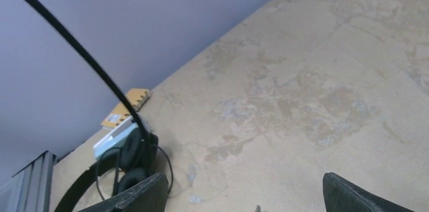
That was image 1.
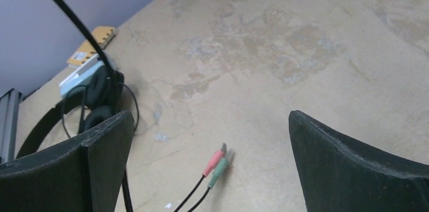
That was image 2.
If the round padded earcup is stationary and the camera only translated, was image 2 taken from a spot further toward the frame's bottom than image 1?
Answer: Yes.
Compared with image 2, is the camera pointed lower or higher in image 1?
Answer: Higher.
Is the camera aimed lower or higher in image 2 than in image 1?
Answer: Lower.
